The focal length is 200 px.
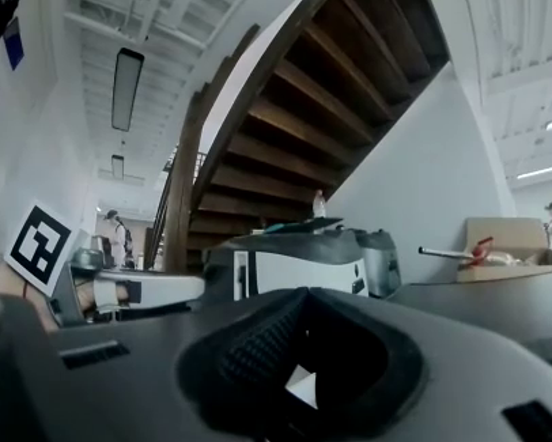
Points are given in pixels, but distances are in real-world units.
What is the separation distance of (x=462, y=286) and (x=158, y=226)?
2.62 metres

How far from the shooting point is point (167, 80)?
1736mm

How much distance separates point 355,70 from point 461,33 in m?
0.91

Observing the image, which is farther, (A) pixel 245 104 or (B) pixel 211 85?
(B) pixel 211 85

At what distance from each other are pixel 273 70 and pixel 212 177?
2.583 feet

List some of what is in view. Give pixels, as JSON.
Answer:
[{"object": "machine", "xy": [526, 309]}]

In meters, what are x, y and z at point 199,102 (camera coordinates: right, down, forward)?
(-0.713, -1.012, 1.606)

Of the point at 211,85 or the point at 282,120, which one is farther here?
the point at 211,85

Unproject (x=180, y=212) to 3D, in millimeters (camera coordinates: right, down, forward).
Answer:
(-708, -47, 1488)

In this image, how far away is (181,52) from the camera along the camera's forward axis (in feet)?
4.64

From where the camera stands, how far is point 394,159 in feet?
5.10

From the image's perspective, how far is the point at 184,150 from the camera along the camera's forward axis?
1.55 metres

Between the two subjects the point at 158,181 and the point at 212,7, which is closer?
the point at 212,7

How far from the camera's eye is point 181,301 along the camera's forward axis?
183mm

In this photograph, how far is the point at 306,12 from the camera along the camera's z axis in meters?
0.71

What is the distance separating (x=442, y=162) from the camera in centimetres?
126.7

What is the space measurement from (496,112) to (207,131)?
11.888ft

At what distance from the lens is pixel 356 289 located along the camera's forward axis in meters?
0.73
